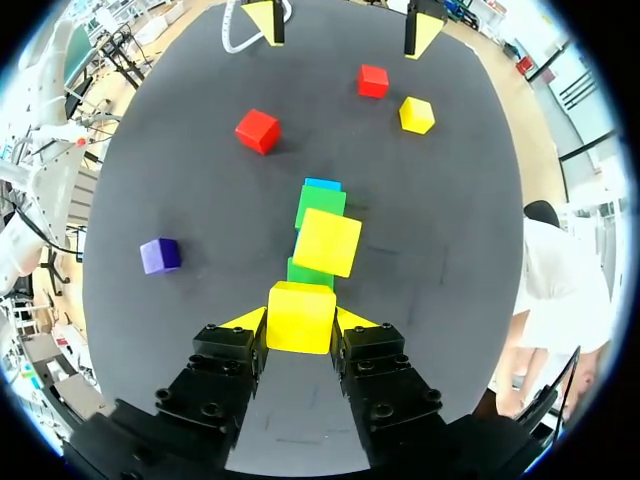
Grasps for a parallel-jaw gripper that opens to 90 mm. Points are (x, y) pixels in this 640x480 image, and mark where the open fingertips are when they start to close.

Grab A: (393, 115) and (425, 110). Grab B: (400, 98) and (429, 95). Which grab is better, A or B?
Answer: A

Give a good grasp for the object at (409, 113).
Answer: [[387, 109], [434, 118]]

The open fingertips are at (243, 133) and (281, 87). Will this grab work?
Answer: No

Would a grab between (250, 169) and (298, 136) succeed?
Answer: No

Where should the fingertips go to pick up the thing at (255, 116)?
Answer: [[236, 120], [285, 156]]

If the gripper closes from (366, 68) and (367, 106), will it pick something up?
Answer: Yes

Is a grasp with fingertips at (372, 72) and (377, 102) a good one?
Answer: Yes

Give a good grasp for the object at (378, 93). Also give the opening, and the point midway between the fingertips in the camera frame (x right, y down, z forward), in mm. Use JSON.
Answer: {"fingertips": [[349, 82], [390, 89]], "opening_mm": 53, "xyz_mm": [79, -181, 206]}

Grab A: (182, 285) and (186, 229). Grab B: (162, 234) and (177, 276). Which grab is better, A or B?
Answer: B

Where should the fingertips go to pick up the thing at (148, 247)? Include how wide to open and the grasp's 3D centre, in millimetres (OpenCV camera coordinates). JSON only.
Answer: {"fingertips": [[165, 282], [167, 228]], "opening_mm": 56, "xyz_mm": [-146, 24, 185]}

